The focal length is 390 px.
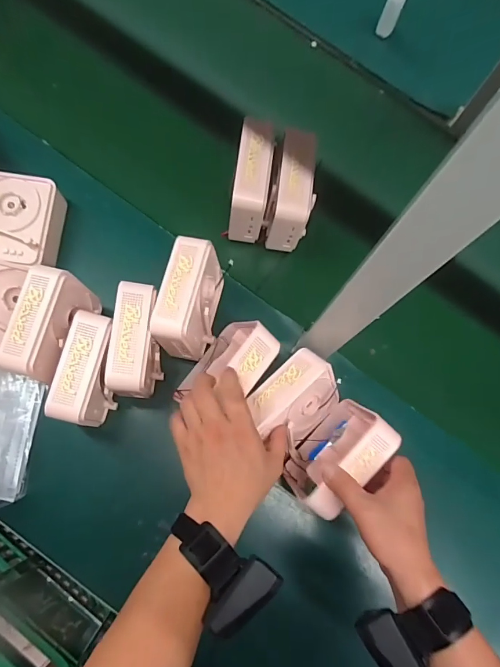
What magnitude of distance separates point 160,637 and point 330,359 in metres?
0.369

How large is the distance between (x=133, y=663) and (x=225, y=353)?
0.309 meters

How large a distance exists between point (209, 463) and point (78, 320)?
218 millimetres

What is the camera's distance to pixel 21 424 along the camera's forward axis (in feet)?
1.539

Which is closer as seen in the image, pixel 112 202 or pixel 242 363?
pixel 242 363

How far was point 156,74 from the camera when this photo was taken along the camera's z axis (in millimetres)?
658

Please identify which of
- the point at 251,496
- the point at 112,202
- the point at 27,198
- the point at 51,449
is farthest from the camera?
the point at 112,202

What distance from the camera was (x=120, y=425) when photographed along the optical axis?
0.495m

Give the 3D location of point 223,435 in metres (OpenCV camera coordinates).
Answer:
(-0.028, 0.103, 0.365)

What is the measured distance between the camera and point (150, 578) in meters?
0.299

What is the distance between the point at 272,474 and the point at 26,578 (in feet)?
1.418

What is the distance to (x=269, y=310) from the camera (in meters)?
0.549

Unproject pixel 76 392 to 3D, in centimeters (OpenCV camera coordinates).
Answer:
(-19.0, 6.9, 40.9)

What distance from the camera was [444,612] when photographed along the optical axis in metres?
0.299

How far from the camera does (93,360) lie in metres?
0.423

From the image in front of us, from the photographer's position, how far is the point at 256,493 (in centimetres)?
35.6

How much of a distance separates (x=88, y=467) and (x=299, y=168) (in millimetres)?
463

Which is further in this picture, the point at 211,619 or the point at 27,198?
the point at 27,198

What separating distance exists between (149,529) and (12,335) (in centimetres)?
27.9

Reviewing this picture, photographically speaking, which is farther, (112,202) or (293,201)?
(112,202)

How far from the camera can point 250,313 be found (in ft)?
1.781

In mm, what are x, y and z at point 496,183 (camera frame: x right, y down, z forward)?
(108, -63, 190)

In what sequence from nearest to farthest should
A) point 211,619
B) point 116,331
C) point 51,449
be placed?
point 211,619, point 116,331, point 51,449
